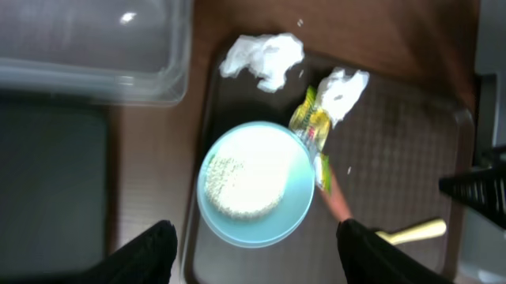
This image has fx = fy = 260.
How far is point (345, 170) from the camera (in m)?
0.34
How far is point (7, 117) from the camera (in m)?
0.23
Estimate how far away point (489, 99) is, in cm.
39.0
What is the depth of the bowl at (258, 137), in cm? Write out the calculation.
Physical size ≈ 12.4 cm
Opposite edges: (255, 121), (255, 247)
Size in pixels = 247 - 121 = 126 px
Distance = focal length · physical size / size in pixels = 260 · 12.4 / 126 = 25.6 cm
